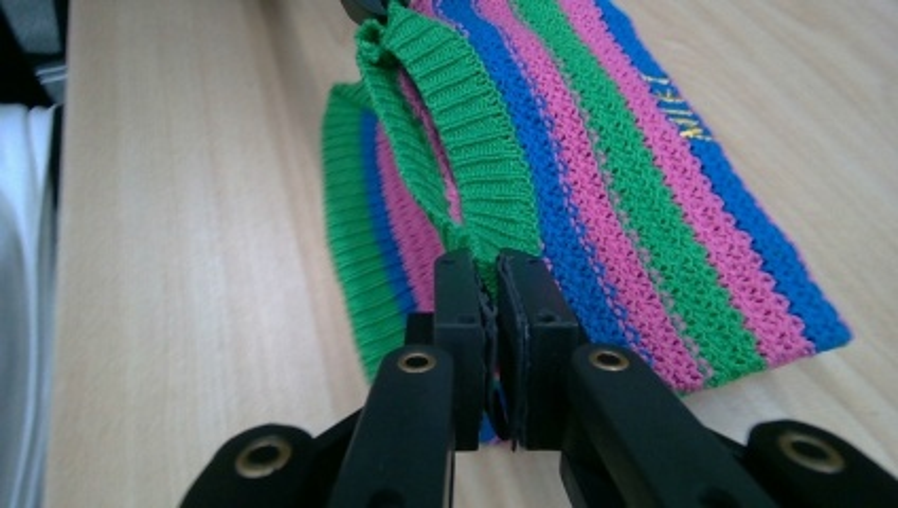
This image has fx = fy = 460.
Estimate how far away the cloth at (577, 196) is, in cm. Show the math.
Actual size ≈ 13.9 cm
Opposite edges: (327, 196), (750, 196)
Size in pixels = 750 − 327 = 423 px
Distance from the camera = focal length × actual size / size in pixels = 460 × 13.9 / 423 = 15.1 cm
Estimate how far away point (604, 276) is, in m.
0.117
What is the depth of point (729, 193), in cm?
12.5
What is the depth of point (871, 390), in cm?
14.6
